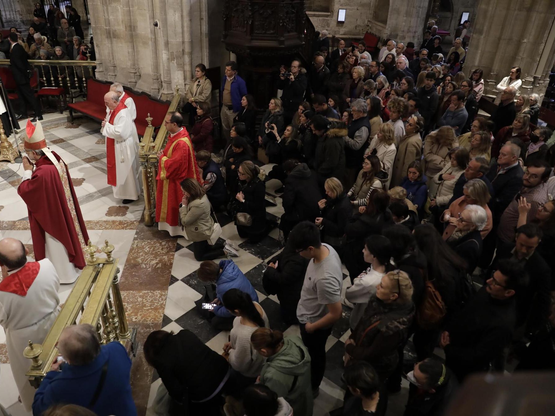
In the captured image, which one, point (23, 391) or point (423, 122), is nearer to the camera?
point (23, 391)

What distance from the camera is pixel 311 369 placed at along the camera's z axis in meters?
3.69

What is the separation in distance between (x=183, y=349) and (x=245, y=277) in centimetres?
137

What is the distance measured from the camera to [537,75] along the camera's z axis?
9267mm

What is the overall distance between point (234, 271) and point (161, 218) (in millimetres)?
2071

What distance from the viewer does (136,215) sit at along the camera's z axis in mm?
6241

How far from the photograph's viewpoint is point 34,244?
15.1ft

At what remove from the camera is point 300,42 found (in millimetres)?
7600

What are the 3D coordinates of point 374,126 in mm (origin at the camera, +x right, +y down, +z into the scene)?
(1295, -1087, 5949)

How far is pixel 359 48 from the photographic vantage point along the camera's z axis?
35.7 ft

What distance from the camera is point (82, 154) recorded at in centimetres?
796

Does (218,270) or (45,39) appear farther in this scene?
(45,39)

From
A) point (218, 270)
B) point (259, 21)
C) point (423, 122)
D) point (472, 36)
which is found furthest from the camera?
point (472, 36)

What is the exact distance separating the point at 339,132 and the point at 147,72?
5022 mm

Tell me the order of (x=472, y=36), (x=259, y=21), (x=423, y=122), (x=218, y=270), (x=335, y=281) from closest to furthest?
(x=335, y=281), (x=218, y=270), (x=423, y=122), (x=259, y=21), (x=472, y=36)

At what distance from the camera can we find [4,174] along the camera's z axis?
7.17m

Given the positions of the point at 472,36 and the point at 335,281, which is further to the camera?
the point at 472,36

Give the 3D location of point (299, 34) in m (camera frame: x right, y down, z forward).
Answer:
(0.39, -2.99, 7.66)

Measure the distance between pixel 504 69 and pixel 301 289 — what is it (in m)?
8.29

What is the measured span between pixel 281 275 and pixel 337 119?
2897mm

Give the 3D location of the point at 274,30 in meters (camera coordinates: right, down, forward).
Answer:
(-0.06, -2.88, 7.18)

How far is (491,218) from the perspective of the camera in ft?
13.4

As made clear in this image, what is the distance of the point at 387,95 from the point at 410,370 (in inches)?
193
